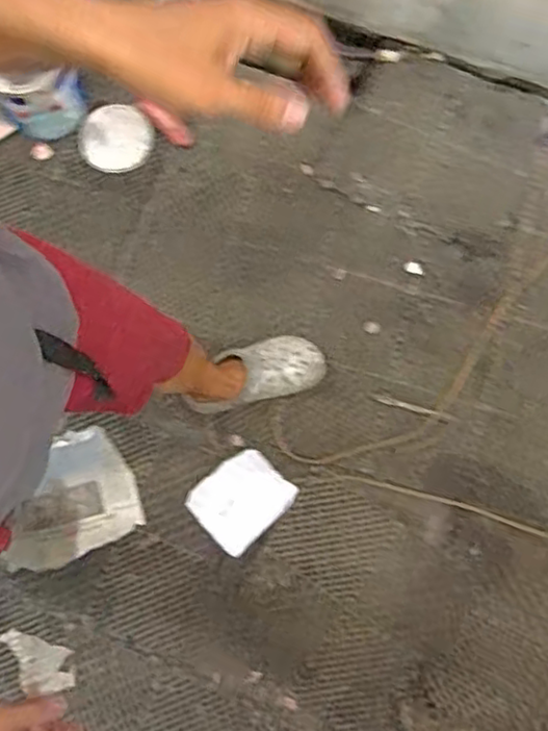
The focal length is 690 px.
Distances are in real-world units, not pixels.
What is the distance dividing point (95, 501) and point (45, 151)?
30.02 inches

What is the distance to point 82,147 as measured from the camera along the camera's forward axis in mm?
1492

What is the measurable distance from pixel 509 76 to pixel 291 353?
0.798m

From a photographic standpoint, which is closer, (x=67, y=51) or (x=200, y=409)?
(x=67, y=51)

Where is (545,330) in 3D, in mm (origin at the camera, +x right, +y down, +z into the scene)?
(573, -76, 1504)

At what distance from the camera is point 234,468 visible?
1416 millimetres

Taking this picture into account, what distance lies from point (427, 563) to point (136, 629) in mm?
593

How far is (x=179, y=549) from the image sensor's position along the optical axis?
138.4cm

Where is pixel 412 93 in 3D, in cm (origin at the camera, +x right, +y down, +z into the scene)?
(30.6, -61.0, 155.3)

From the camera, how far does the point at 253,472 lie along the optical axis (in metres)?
1.422

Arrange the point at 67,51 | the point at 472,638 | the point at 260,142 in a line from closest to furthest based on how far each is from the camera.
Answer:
the point at 67,51 < the point at 472,638 < the point at 260,142

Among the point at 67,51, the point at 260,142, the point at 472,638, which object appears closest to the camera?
the point at 67,51

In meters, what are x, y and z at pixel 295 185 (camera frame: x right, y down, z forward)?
(0.045, -0.395, 1.512)

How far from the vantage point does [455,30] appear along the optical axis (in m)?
1.459

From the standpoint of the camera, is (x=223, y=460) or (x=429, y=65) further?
(x=429, y=65)

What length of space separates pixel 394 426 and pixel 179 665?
2.116ft

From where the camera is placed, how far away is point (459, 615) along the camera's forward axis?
4.443 feet

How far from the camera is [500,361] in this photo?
148.9 centimetres

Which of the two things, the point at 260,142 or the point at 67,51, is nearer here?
the point at 67,51

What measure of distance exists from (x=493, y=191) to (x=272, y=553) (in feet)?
2.980

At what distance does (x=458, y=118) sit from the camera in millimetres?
1561

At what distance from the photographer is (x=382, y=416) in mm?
1453

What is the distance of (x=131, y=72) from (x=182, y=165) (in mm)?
1111
